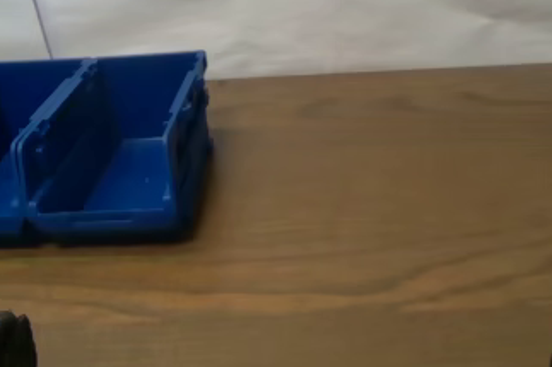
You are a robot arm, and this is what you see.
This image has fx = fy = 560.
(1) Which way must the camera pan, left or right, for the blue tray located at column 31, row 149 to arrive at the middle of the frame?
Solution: left
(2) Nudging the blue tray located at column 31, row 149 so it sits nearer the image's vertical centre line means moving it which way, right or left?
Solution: right
